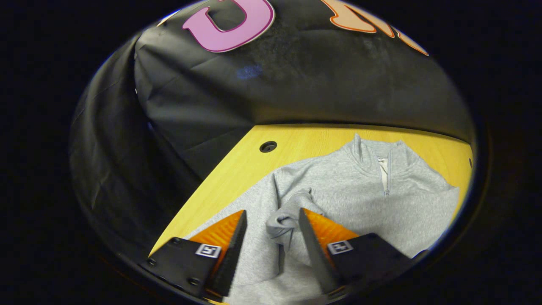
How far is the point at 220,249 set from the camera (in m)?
0.063

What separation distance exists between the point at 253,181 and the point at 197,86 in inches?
15.53

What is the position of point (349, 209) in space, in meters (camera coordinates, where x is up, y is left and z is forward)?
(-0.093, -0.119, 0.169)

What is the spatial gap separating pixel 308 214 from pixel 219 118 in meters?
0.453

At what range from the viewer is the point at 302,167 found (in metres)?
0.274

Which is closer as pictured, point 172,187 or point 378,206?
point 378,206

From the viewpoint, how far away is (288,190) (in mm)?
236

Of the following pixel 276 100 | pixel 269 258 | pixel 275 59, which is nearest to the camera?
pixel 269 258

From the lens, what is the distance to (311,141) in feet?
1.177

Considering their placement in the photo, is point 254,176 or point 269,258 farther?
point 254,176

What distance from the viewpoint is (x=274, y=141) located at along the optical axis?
0.413 metres

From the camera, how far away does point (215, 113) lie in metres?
0.433

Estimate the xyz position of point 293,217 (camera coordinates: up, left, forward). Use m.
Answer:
(-0.095, -0.030, 0.166)

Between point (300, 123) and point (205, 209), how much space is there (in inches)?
15.86

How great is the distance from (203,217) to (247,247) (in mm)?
159

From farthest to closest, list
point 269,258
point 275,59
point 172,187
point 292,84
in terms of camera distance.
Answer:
point 172,187 > point 292,84 > point 275,59 > point 269,258

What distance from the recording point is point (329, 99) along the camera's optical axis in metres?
0.302

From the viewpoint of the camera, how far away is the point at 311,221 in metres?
0.106

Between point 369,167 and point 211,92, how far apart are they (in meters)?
0.492

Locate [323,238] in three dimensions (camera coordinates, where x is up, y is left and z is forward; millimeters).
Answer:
(-68, -38, 76)

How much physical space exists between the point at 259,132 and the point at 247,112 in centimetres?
9.4

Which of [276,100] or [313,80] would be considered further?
[276,100]

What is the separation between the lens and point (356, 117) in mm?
311
